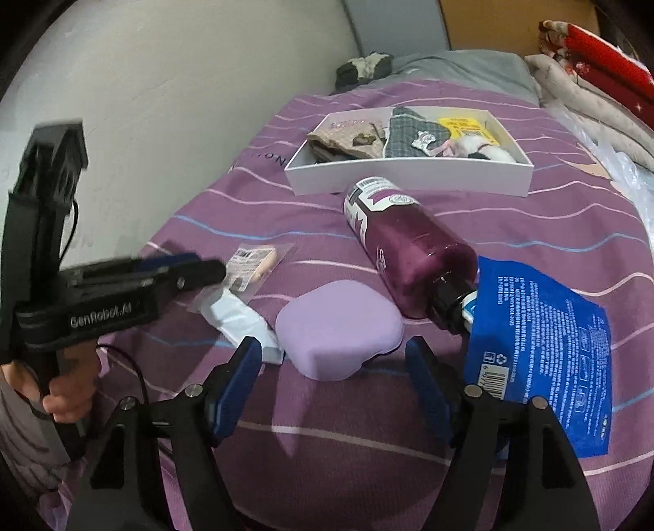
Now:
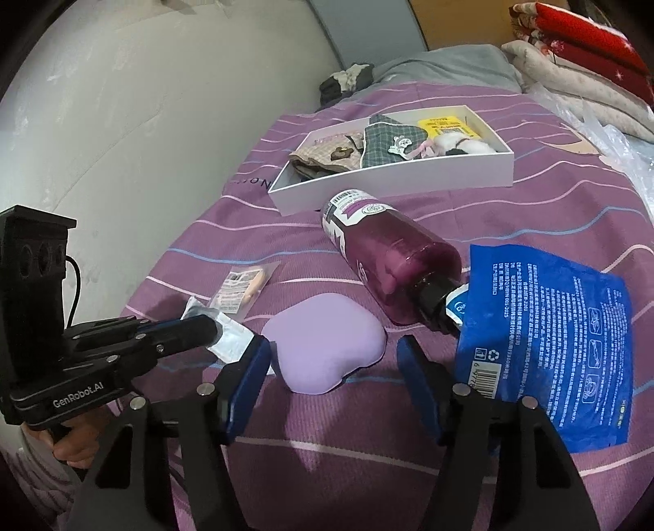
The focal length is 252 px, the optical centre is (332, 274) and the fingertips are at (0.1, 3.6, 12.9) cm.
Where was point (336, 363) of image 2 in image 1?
[352, 350]
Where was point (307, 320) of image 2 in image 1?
[328, 305]
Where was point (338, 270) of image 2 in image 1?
[354, 256]
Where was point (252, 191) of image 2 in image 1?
[266, 166]
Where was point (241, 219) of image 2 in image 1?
[253, 194]
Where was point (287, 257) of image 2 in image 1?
[301, 238]
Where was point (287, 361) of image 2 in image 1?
[300, 346]
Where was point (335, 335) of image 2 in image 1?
[356, 323]
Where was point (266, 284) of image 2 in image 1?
[278, 264]
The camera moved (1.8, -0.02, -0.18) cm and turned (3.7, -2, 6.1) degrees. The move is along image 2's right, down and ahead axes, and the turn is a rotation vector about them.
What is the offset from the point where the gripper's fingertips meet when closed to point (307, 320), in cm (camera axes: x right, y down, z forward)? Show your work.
In image 1: (328, 305)
Lens distortion: small
Corrected for the turn = (328, 305) rotated by (-3.7, 2, -6.1) degrees = (341, 321)
Disparity in x = 341 - 307 = 34 px
Pixels from centre = 341 - 332 = 9 px
Depth = (focal length * move right - pixels from centre * move ahead) / disparity = (252 * 1.8 - 9 * (-0.18)) / 34 = (453.6 - (-1.62)) / 34 = 455.22 / 34 = 13.4 cm
Right of the camera = (x - centre x) * depth / focal length = (307 - 332) * 13.4 / 252 = -1.3 cm
Down from the camera = (y - centre y) * depth / focal length = (320 - 274) * 13.4 / 252 = 2.4 cm
From the fingertips = (right, down, depth) - fingertips = (-1.3, 2.4, 13.4) - (0.1, 3.6, 12.9) = (-1.4, -1.2, 0.5) cm
Between the fingers? maybe
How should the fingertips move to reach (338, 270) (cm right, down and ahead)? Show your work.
In image 1: (354, 256)
Lens distortion: small
Corrected for the turn = (354, 256) rotated by (-3.7, 2, -6.1) degrees = (362, 270)
Disparity in x = 362 - 338 = 24 px
Pixels from centre = 362 - 332 = 30 px
Depth = (focal length * move right - pixels from centre * move ahead) / disparity = (252 * 1.8 - 30 * (-0.18)) / 24 = (453.6 - (-5.4)) / 24 = 459 / 24 = 19.1 cm
Right of the camera = (x - centre x) * depth / focal length = (338 - 332) * 19.1 / 252 = 0.5 cm
Down from the camera = (y - centre y) * depth / focal length = (270 - 274) * 19.1 / 252 = -0.3 cm
From the fingertips = (right, down, depth) - fingertips = (0.5, -0.3, 19.1) - (0.1, 3.6, 12.9) = (0.4, -3.9, 6.2) cm
Between the fingers? no
